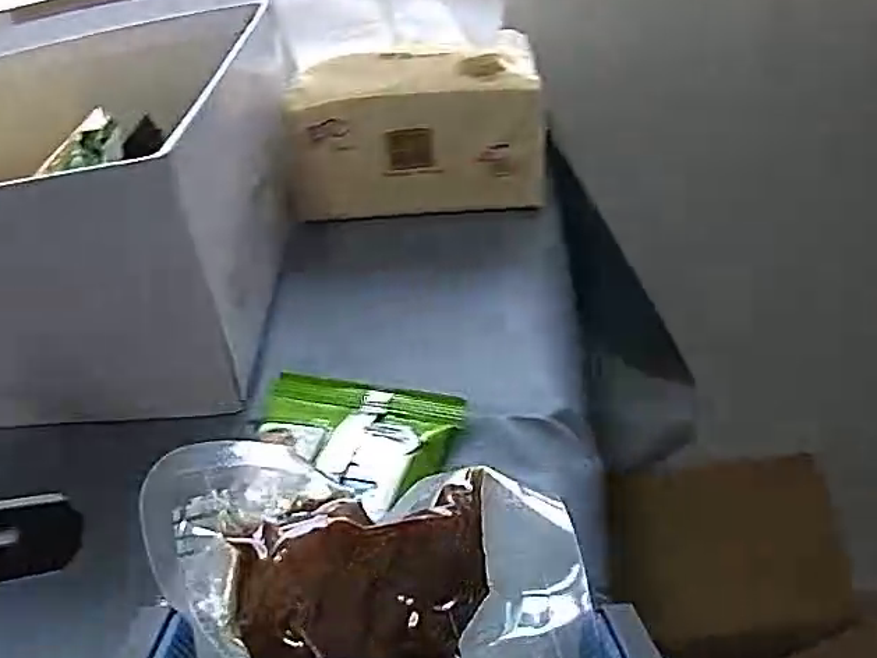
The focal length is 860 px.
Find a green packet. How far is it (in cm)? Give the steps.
Pixel: (367, 438)
Edges: (257, 434), (445, 461)
Size in pixels = sqrt((445 - 257)^2 + (461 - 434)^2) = 190 px
Physical size ≈ 7.2 cm
Distance from the camera = focal length * physical size / size in pixels = 860 * 7.2 / 190 = 32.6 cm
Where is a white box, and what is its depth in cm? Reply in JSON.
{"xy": [103, 293], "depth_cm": 32.0}
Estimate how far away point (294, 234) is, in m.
0.462
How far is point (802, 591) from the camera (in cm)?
66.4
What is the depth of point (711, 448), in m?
0.734
